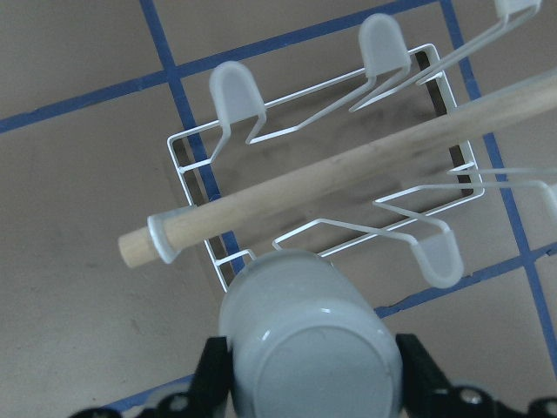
1. What depth would a depth sensor at the camera report for the wooden dowel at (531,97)?
162 millimetres
2. Need to align with the wooden dowel: what's my horizontal and vertical correction?
Right: 90 millimetres; up: 103 millimetres
